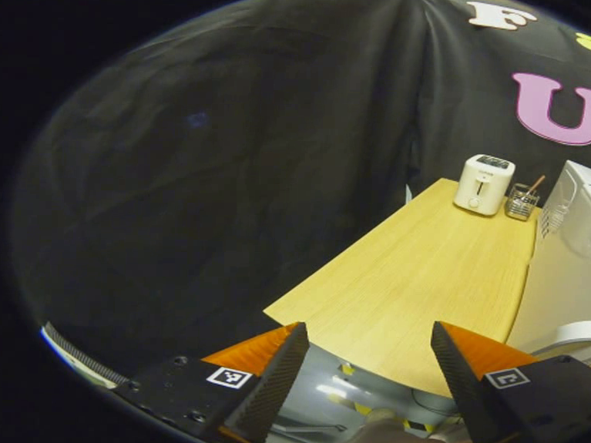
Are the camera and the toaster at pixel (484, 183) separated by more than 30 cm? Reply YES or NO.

YES

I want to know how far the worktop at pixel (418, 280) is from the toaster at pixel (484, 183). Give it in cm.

32.2 cm

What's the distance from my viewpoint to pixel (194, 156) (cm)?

36.5 cm

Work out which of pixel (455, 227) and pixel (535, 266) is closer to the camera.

Pixel (535, 266)

